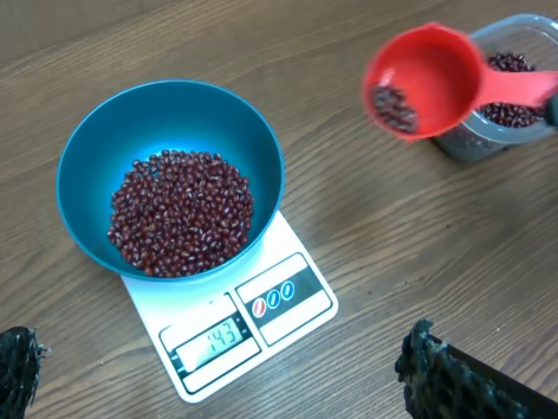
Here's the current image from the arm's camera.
How close are the fingertips to the white scale at <225, 320>, distance-wise? Use a full sentence.
Answer:
The distance from the fingertips to the white scale at <225, 320> is 0.232 metres.
I need to know whether the blue bowl at <172, 114> is less than 0.4 metres from the hand's fingertips.
Answer:
yep
you need to point at the red scoop at <429, 63> - up or down in your camera picture? Use a full sentence.
Answer:
Aiming the end effector at the red scoop at <429, 63> requires, in the camera image, a move up.
How far in the gripper's pointing direction does the red scoop at <429, 63> lie beyond the fingertips? Use a full sentence.
Answer:
The forward offset of the red scoop at <429, 63> from the gripper's fingertips along the approach axis is 0.167 metres.
